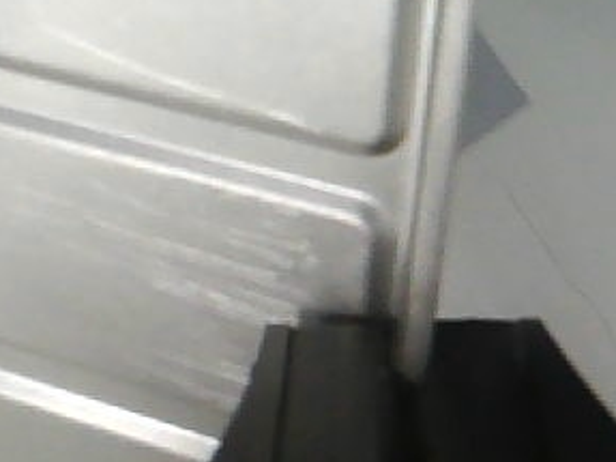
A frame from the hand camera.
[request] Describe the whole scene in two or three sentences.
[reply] A shiny silver metal object with raised ridges and rounded recessed panels, like a compartment tray, fills the left side of the view. Its edge sits at the dark gripper at the bottom. Behind it is a plain pale grey surface with a darker grey patch and a thin line.
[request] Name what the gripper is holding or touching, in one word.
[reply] Tray
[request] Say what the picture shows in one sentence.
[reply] The picture shows a close, slightly blurry view of a silver metal tray at a black gripper, with a pale grey surface behind it.
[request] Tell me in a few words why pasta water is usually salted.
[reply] To season the pasta.
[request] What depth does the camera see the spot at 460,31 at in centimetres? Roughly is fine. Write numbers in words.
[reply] Eleven centimetres
